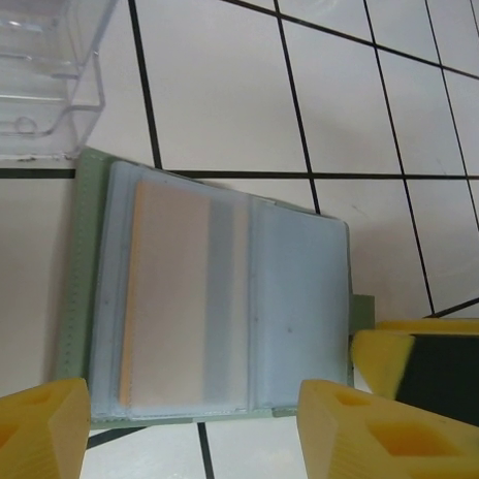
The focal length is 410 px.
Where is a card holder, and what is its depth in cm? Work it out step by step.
Position in the image: (211, 300)
Endpoints: (219, 187), (219, 418)
Apparent size = 418 − 187 = 231 px
True size ≈ 10.1 cm
Depth = focal length × true size / apparent size = 410 × 10.1 / 231 = 17.9 cm
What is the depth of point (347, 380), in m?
0.217
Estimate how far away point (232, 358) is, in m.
0.175
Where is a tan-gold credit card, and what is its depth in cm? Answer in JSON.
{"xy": [169, 294], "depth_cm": 16.4}
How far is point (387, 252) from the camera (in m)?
0.262
